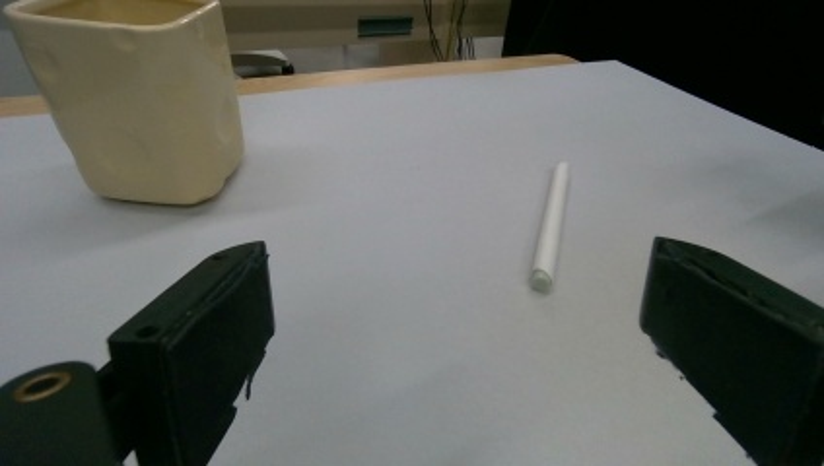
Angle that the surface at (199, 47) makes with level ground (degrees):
90
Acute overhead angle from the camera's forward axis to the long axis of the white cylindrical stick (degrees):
16
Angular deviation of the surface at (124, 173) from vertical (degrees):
1
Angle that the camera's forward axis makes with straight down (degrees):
50
